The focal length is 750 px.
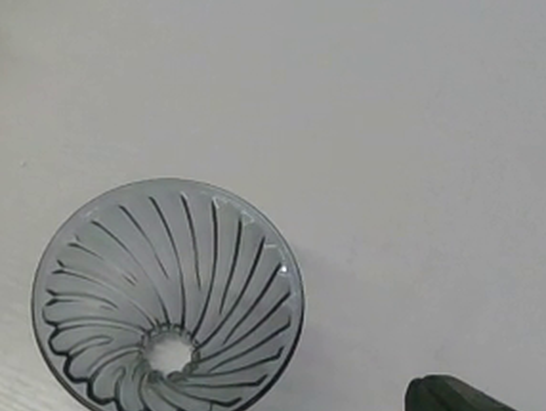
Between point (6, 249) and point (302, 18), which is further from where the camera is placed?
point (302, 18)

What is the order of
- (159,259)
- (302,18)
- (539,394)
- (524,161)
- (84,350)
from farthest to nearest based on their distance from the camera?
(302,18) > (524,161) > (539,394) > (159,259) > (84,350)

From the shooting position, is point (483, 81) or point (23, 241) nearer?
point (23, 241)

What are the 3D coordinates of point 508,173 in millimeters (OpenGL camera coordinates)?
(134, 17, -448)

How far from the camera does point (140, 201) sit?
32.2 cm

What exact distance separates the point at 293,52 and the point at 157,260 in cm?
19.0

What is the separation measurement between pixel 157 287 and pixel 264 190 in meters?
0.101

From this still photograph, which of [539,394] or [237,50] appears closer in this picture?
[539,394]

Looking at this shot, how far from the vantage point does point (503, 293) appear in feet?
1.346

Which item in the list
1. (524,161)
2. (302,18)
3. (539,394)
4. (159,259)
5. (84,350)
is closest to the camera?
(84,350)

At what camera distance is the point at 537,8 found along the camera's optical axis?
1.681ft

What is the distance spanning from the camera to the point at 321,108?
0.456 m

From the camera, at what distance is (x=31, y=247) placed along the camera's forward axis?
15.42 inches

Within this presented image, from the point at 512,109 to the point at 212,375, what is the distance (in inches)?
10.23

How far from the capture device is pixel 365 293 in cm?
40.1

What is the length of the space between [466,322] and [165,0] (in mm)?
268

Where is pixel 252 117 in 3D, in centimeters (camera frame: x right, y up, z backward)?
(-1.3, 5.0, -44.8)

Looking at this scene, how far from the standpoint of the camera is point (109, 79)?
450 mm

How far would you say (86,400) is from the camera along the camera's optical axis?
0.272m

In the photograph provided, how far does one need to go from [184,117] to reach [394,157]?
12.3 cm

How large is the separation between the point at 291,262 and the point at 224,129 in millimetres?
150

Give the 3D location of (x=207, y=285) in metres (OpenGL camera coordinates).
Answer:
(-0.031, -0.038, -0.348)

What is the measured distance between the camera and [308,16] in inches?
19.28
